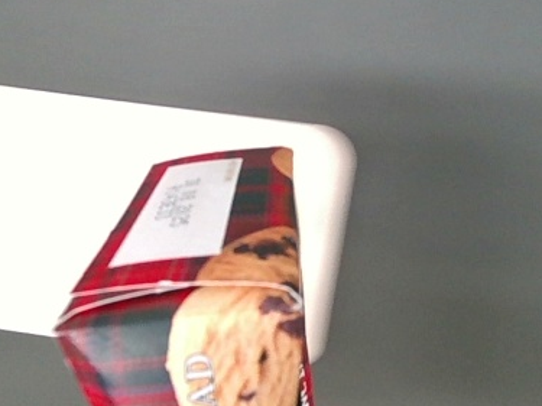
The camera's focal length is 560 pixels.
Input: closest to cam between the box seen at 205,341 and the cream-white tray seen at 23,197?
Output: the box
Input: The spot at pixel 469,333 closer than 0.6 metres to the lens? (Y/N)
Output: Y
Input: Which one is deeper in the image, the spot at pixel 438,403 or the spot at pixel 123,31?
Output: the spot at pixel 438,403
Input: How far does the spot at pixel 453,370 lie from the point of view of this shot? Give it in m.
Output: 0.465 metres
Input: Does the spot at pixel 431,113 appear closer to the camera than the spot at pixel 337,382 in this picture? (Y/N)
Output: Y
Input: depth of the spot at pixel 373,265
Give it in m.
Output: 0.438 metres
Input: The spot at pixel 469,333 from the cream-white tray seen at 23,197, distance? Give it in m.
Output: 0.375 metres
